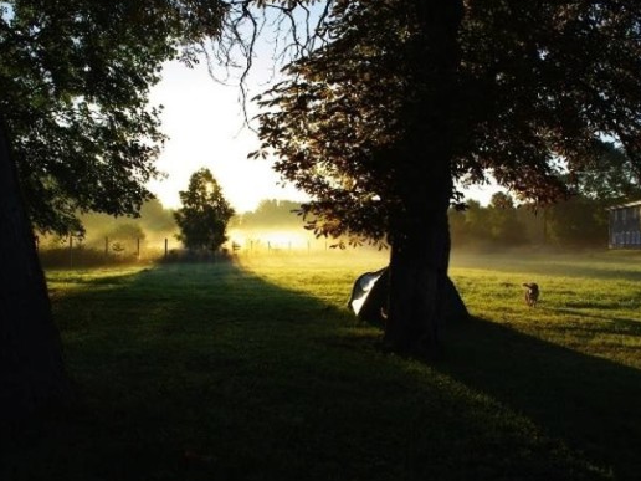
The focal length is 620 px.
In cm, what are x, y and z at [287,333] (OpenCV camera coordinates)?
(-66, 188, 1250)

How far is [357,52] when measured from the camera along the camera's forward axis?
10868 mm

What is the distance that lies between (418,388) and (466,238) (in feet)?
231

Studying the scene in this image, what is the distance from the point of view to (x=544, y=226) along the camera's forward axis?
260 ft

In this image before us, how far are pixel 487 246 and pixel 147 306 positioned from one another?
63041 millimetres

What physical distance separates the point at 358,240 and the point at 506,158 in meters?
2.80

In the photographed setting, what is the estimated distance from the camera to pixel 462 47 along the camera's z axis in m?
10.6

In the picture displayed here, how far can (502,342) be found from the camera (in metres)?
12.4

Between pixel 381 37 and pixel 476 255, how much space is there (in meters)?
58.8

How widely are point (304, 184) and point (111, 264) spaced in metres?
32.9

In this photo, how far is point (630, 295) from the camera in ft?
70.8

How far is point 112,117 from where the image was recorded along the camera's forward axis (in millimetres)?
21142

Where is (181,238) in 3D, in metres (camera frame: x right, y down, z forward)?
(-10.62, -0.19, 47.77)

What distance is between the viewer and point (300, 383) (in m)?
8.42

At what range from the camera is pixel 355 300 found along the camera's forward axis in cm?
1601

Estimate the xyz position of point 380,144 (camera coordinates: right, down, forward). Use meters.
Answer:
(0.93, -1.47, 9.58)

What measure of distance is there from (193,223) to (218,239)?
2.24m

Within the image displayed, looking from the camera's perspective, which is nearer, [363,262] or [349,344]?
[349,344]

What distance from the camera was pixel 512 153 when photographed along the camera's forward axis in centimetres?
1005

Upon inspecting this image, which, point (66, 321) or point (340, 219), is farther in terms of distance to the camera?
point (66, 321)

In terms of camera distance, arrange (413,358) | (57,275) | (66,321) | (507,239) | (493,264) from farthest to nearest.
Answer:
(507,239) → (493,264) → (57,275) → (66,321) → (413,358)

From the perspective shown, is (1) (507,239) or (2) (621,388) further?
(1) (507,239)

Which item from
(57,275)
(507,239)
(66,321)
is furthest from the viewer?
(507,239)
